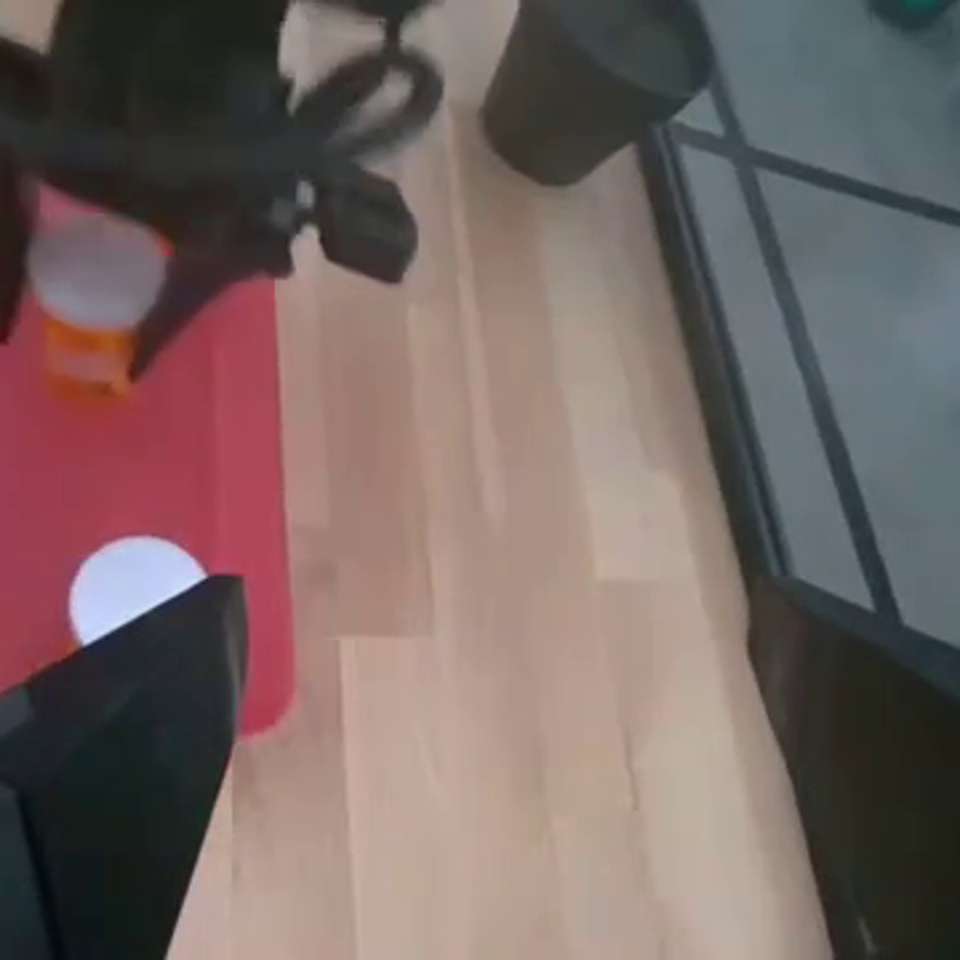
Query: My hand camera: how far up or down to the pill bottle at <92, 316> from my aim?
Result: up: 4 mm
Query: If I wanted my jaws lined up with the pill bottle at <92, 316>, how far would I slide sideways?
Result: left: 114 mm
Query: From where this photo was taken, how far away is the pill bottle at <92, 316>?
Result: 289 mm
